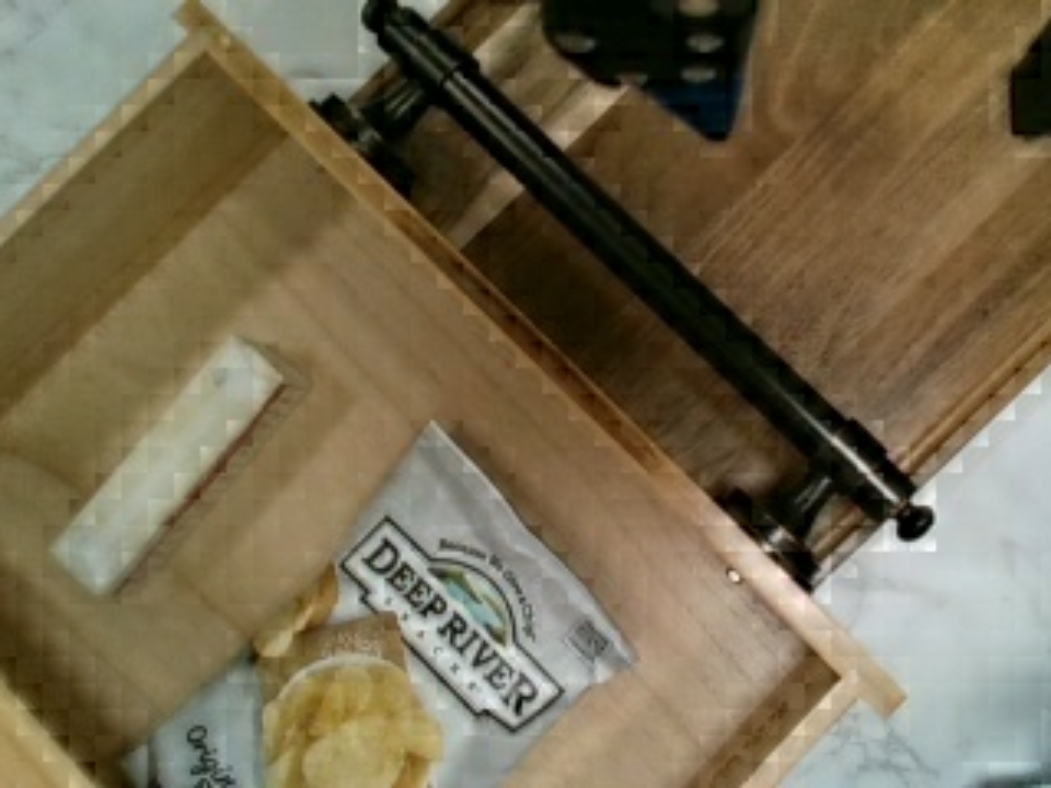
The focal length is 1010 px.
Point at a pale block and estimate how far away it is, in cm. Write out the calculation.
Pixel: (172, 467)
Opposite edges: (75, 576), (262, 356)
Size in the image = sqrt((262 - 75)**2 + (576 - 356)**2) = 289 px
Actual size ~ 11.6 cm
Depth = focal length * actual size / size in the image = 1010 * 11.6 / 289 = 40.5 cm
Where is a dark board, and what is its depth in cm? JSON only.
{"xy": [967, 264], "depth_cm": 45.6}
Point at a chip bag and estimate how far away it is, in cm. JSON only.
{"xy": [438, 635], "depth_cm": 40.0}
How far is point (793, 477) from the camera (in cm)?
44.8
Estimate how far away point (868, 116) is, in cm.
46.6
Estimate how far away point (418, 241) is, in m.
0.37
